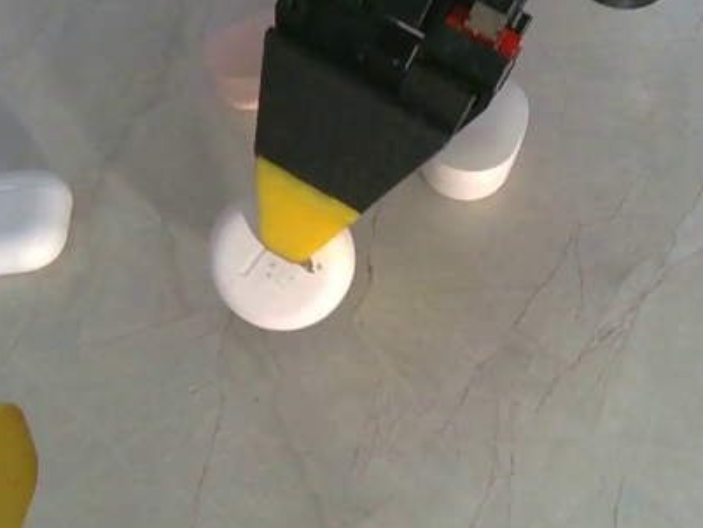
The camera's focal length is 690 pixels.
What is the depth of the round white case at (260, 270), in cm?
22.8
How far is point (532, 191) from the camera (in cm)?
29.6
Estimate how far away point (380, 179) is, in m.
0.193
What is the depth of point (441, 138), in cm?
18.6
